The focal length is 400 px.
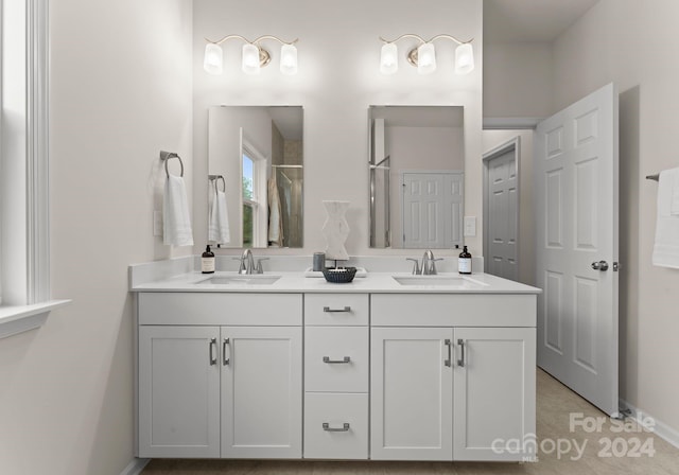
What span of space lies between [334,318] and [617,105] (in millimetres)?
2005

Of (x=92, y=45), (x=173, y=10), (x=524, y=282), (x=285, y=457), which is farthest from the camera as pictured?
(x=524, y=282)

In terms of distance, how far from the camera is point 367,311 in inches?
68.2

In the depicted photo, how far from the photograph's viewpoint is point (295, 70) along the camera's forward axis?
234 centimetres

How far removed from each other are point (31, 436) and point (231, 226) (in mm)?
1410

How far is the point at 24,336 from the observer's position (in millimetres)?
1141

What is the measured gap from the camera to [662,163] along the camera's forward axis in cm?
209

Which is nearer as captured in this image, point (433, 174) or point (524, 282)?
point (433, 174)

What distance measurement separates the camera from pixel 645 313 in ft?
7.23

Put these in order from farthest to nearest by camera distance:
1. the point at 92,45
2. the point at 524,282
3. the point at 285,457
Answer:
the point at 524,282
the point at 285,457
the point at 92,45

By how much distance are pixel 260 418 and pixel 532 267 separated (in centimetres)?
265

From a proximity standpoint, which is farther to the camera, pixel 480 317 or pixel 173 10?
pixel 173 10

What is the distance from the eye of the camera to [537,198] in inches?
118

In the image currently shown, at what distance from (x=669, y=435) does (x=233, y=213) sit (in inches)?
103

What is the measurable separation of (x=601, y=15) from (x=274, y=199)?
2.42 m

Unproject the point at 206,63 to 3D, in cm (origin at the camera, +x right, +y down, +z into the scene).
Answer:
(-78, -102, 232)

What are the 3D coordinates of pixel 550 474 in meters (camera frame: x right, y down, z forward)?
(0.93, 1.05, 1.76)

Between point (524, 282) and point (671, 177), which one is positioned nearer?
point (671, 177)

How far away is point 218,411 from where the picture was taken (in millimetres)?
1732

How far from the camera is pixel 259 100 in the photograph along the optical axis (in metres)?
2.41

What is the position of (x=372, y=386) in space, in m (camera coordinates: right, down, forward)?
(0.15, 0.65, 1.72)

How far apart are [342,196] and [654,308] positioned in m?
1.82

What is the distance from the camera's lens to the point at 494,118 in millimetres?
3049
